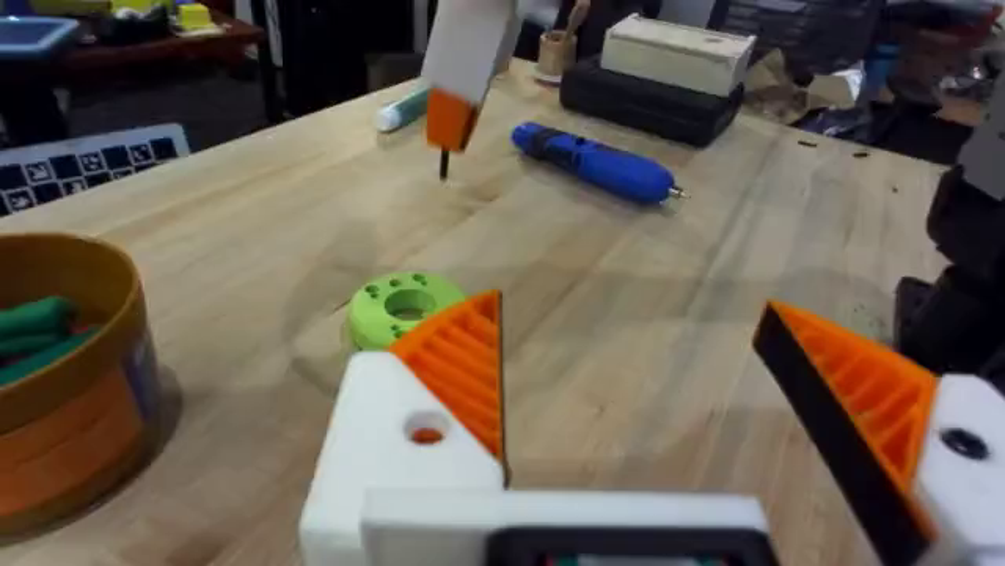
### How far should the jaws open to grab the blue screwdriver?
Something like 4.3 centimetres.

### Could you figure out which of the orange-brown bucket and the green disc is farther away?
The green disc is the more distant one.

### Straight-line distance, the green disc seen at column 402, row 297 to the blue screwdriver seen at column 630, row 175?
Best guess: 30.3 centimetres.

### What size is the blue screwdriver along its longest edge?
It measures roughly 21.4 centimetres.

